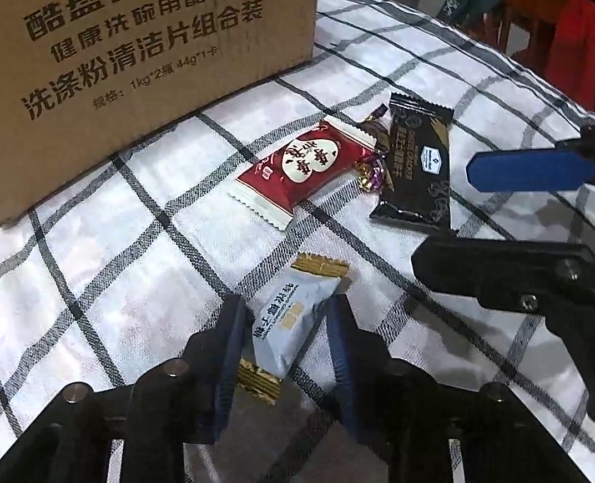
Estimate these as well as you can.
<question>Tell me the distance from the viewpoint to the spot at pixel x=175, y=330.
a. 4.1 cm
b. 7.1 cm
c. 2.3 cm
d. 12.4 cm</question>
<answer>d. 12.4 cm</answer>
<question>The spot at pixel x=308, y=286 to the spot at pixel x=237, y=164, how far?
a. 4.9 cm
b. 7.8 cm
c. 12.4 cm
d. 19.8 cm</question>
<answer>b. 7.8 cm</answer>
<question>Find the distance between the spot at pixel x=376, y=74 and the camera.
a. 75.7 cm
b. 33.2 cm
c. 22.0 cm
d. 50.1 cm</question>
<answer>c. 22.0 cm</answer>
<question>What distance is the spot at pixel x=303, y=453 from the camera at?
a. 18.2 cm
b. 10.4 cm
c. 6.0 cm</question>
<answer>b. 10.4 cm</answer>
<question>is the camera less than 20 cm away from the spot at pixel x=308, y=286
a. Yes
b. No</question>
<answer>a. Yes</answer>
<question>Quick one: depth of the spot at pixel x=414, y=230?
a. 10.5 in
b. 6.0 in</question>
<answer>b. 6.0 in</answer>
